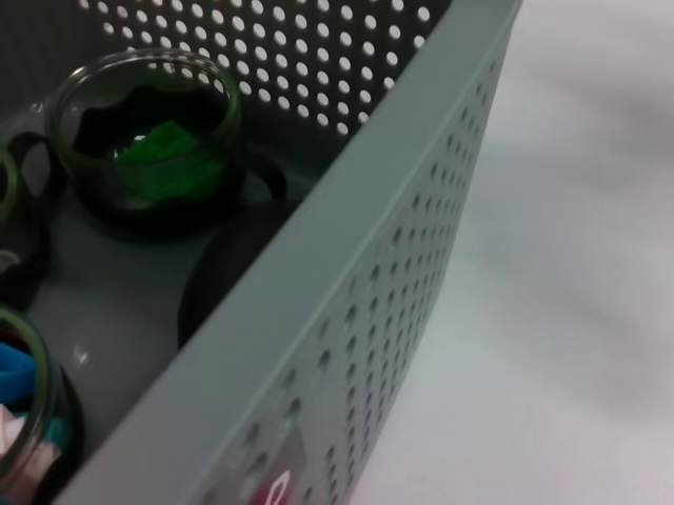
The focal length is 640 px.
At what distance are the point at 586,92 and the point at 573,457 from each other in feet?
0.666

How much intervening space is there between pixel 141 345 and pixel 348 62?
133 millimetres

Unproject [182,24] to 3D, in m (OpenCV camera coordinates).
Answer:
(-0.062, -0.099, 0.274)

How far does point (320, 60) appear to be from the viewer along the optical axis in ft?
0.822

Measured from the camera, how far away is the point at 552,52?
0.362 meters

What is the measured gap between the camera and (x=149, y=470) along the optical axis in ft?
0.192

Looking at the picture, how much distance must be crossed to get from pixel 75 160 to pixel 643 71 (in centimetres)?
29.4

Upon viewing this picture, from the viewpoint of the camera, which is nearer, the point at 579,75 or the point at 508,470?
the point at 508,470

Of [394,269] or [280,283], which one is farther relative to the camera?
[394,269]

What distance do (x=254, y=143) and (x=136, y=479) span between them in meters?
0.255

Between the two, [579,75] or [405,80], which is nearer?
[405,80]

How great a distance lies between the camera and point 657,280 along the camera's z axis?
0.262 metres

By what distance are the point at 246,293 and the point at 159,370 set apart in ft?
0.581

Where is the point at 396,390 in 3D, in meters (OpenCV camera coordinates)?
(0.022, 0.044, 0.209)

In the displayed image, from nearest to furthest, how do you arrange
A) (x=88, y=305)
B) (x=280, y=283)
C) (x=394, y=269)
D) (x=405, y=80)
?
(x=280, y=283), (x=405, y=80), (x=394, y=269), (x=88, y=305)

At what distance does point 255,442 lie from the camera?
0.292 ft

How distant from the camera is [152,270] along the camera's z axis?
10.37 inches

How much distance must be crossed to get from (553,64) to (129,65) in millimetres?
224

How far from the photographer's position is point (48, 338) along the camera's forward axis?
0.244 metres

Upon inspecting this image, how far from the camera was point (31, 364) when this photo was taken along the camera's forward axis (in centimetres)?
19.4

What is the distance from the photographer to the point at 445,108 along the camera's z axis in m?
0.092

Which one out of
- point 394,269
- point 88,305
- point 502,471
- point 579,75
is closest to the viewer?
point 394,269

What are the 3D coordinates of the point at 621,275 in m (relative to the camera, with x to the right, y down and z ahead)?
(0.119, 0.007, 0.264)
